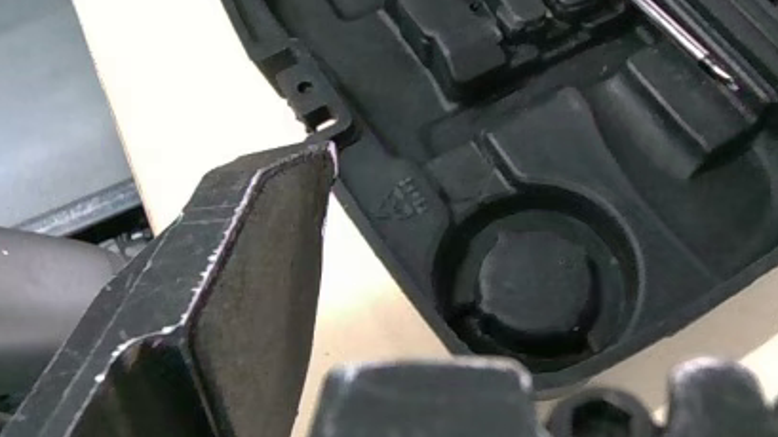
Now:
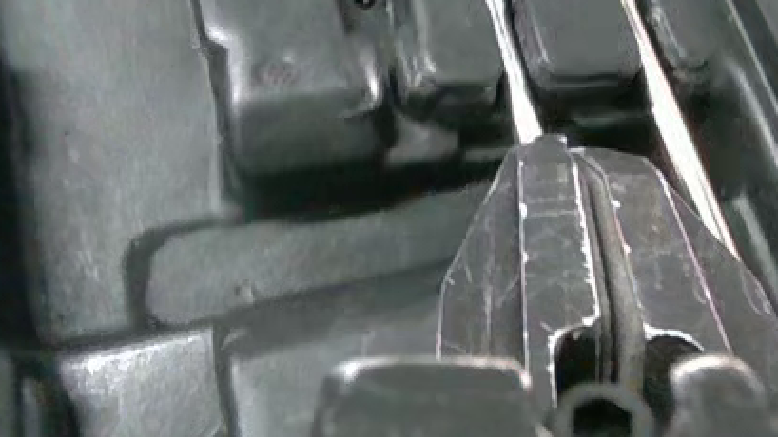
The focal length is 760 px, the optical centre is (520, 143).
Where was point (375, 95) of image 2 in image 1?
[499, 35]
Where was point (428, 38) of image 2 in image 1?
[511, 7]
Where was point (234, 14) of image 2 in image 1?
[431, 23]
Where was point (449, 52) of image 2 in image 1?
[522, 10]
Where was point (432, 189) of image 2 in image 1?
[533, 74]
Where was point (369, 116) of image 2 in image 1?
[499, 45]
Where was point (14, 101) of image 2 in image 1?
[345, 95]
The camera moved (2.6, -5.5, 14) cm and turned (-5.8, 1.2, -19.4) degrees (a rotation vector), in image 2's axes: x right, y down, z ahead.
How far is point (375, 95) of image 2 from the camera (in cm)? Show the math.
Same point in image 1: (499, 35)
Lens distortion: small
Corrected for the turn = (499, 35) rotated by (5.8, -1.2, 19.4) degrees = (534, -47)
Disparity in x = 534 − 375 = 159 px
Pixels from centre = 534 − 520 = 14 px
Depth = (focal length × move right − pixels from centre × move ahead) / disparity = (760 × 2.6 − 14 × 14) / 159 = (1976 − 196) / 159 = 1780 / 159 = 11.2 cm
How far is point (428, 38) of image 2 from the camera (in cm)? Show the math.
Same point in image 1: (511, 7)
Lens distortion: small
Corrected for the turn = (511, 7) rotated by (5.8, -1.2, 19.4) degrees = (555, -70)
Disparity in x = 555 − 428 = 127 px
Pixels from centre = 555 − 520 = 35 px
Depth = (focal length × move right − pixels from centre × move ahead) / disparity = (760 × 2.6 − 35 × 14) / 127 = (1976 − 490) / 127 = 1486 / 127 = 11.7 cm
